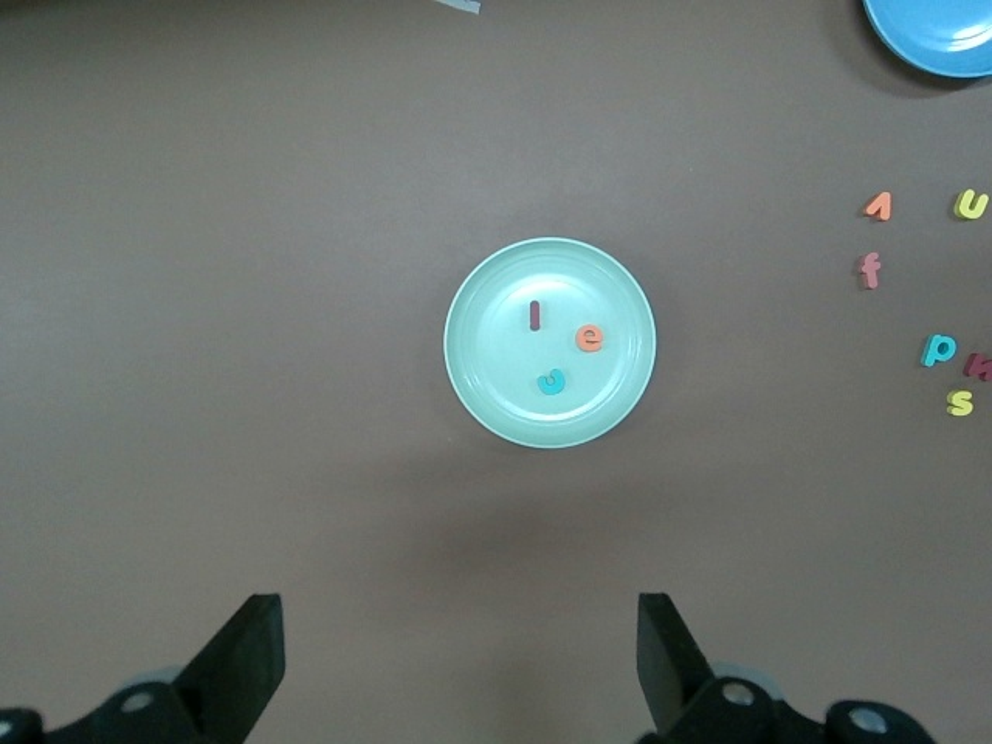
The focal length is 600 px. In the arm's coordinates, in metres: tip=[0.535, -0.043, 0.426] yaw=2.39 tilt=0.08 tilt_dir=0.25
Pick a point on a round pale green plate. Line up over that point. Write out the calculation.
Round pale green plate: at (498, 360)
Spot straight below the gripper: (509, 375)
Error right in the image ~ -0.009 m
Error up in the image ~ 0.014 m
Image right, in the arm's axes = (cos(yaw), sin(yaw)) = (cos(2.39), sin(2.39)) = (-0.731, 0.683)
Image up, in the arm's axes = (-sin(yaw), cos(yaw)) = (-0.683, -0.731)
Move = error right * image right + error up * image up = -0.009 * (-0.731, 0.683) + 0.014 * (-0.683, -0.731) = (-0.003, -0.016) m
Target = tip + move = (0.535, -0.043) + (-0.003, -0.016) = (0.532, -0.059) m
Length of the move = sqrt((-0.003)**2 + (-0.016)**2) = 0.016 m
Already lined up (within 0.02 m)? 0.016 < 0.02, so yes
